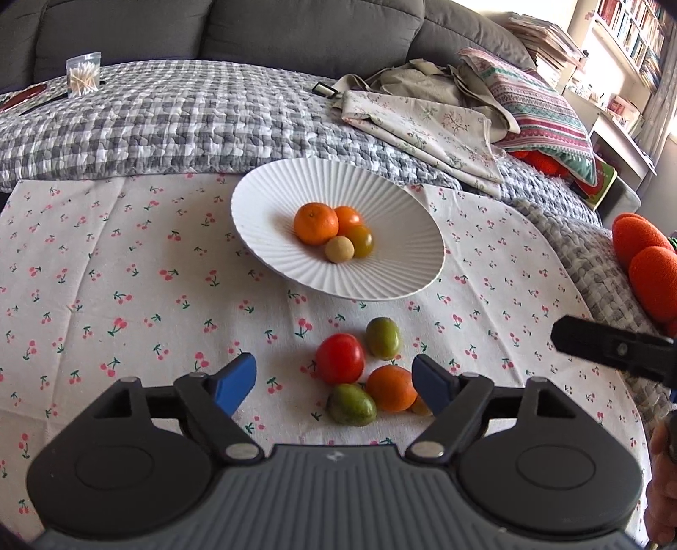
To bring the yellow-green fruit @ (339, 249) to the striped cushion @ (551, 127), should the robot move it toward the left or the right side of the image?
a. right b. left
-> a. right
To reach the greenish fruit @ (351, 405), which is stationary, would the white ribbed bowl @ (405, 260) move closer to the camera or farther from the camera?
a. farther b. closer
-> b. closer
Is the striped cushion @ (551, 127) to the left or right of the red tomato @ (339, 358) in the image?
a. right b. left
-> a. right
